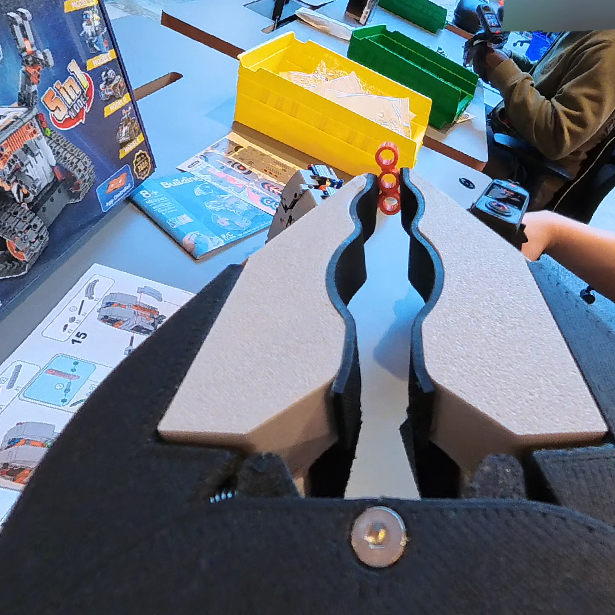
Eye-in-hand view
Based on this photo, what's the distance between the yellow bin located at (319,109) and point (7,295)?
Best guess: 428 mm.

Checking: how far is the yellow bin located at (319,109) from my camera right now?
624 mm from the camera.

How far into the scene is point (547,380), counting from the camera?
I'd estimate 69 mm.

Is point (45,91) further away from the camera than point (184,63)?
No.

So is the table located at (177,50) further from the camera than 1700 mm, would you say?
No.

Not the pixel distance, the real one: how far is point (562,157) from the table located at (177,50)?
Just about 1009 mm.

